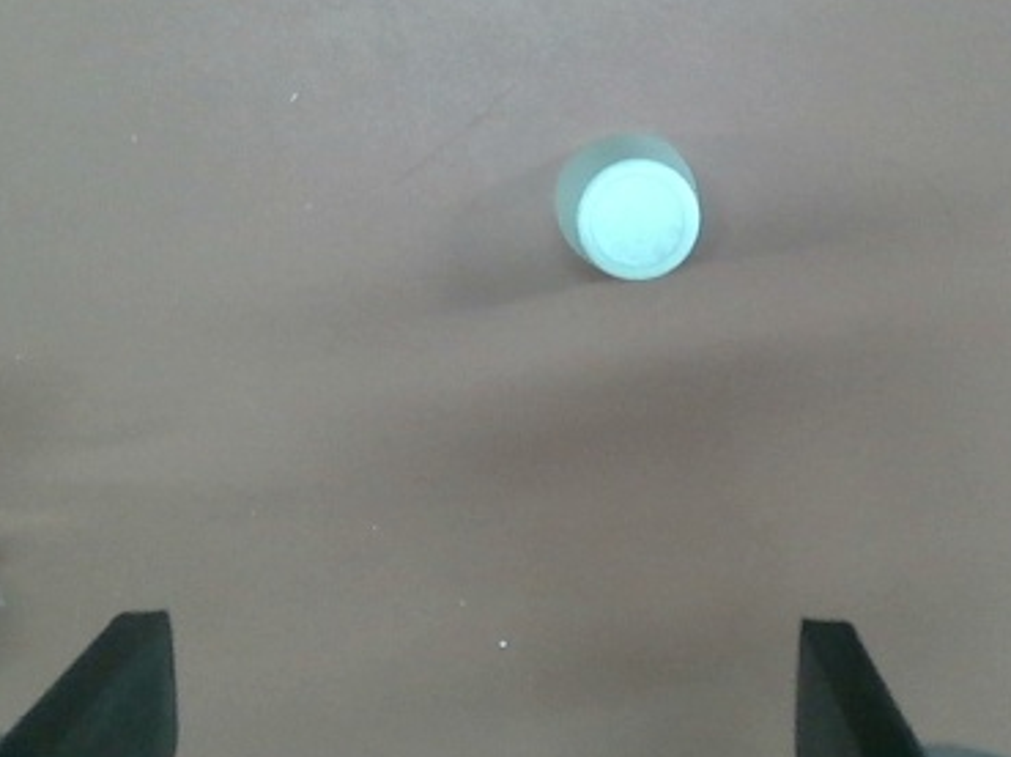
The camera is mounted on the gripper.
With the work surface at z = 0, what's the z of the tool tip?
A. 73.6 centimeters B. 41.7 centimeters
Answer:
B.
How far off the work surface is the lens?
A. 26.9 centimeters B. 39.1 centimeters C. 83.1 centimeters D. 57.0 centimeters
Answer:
D.
